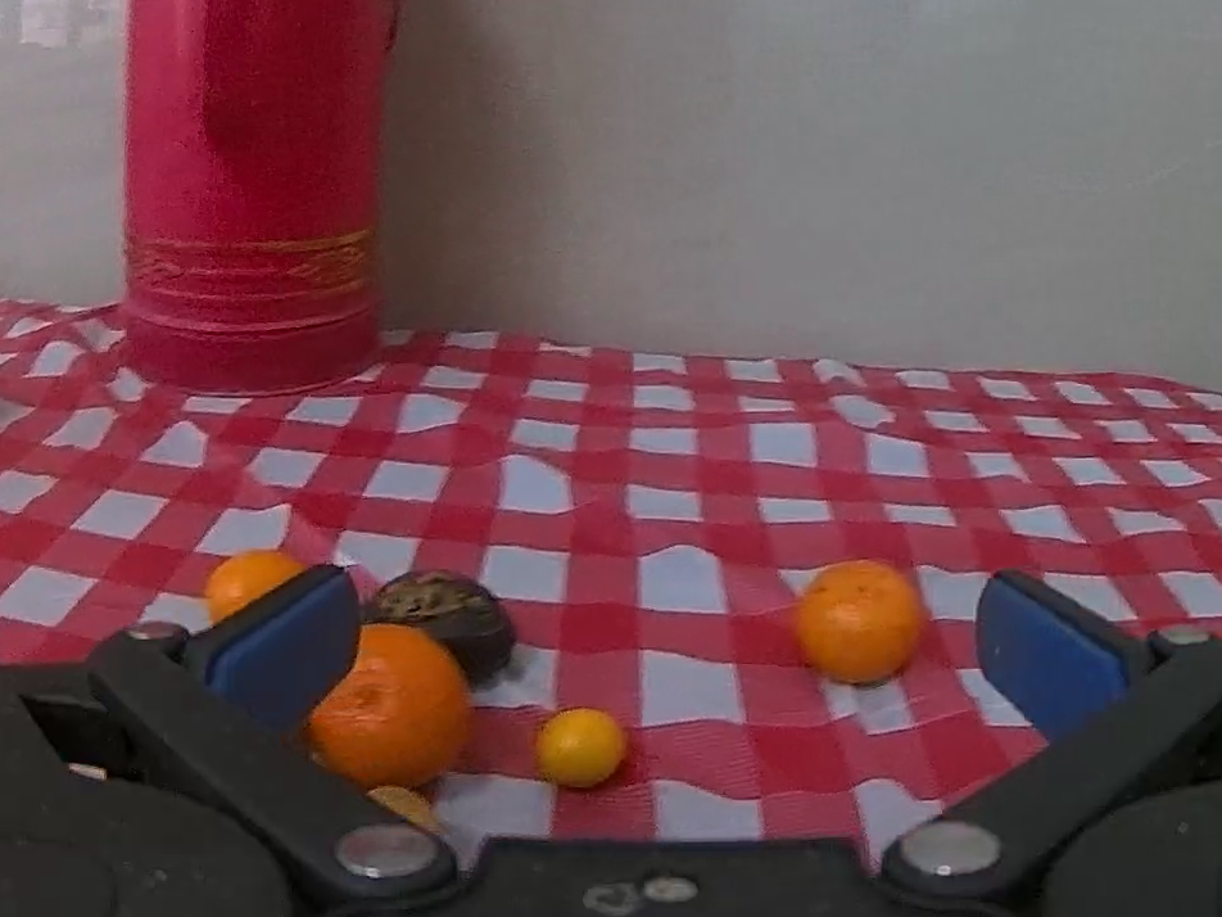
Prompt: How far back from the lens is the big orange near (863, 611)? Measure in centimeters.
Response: 27.4

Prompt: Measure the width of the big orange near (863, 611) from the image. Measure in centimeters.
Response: 4.0

